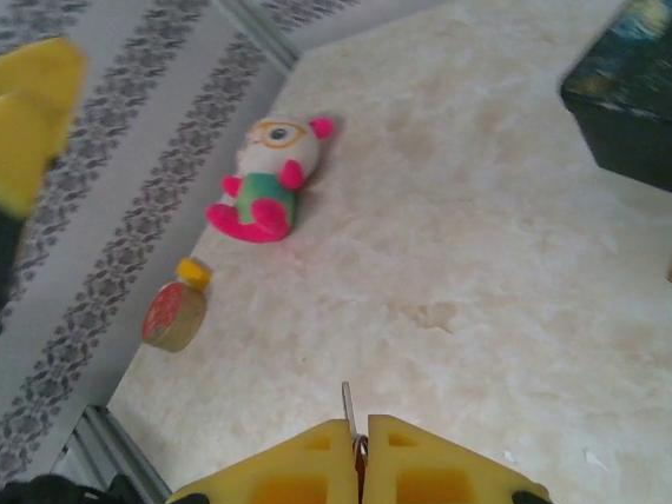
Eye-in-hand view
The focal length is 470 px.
| distance camera to the point at (x=149, y=352) | 715mm. |
| real distance the point at (x=149, y=352) to the point at (x=122, y=230) | 212mm. |
| proximity winner the point at (x=182, y=91) vs the point at (x=660, y=212) | The point at (x=660, y=212). |
| the point at (x=402, y=141) depth estimate | 548mm. |
